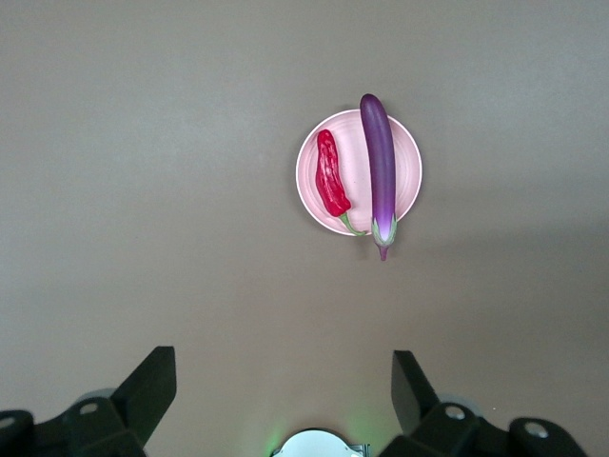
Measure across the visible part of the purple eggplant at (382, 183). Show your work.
Physical size ≈ 22.5 cm
Edges: (374, 96), (388, 247)
Apparent size = sqrt((388 - 374)^2 + (247 - 96)^2) = 152 px
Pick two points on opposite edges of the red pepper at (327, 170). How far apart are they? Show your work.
Physical size ≈ 15.2 cm
Edges: (316, 136), (346, 227)
Apparent size = sqrt((346 - 316)^2 + (227 - 136)^2) = 96 px
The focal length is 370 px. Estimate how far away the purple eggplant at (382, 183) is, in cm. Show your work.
Distance from the camera = focal length * physical size / apparent size = 370 * 22.5 / 152 = 54.8 cm
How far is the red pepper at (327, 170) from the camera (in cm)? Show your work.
Distance from the camera = focal length * physical size / apparent size = 370 * 15.2 / 96 = 58.6 cm
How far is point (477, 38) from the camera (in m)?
0.557
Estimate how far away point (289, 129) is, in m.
0.601
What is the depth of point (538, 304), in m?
0.638
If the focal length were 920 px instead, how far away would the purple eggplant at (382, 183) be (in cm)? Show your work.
Distance from the camera = focal length * physical size / apparent size = 920 * 22.5 / 152 = 136.2 cm
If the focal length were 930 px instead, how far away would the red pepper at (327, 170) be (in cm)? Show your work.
Distance from the camera = focal length * physical size / apparent size = 930 * 15.2 / 96 = 147.2 cm
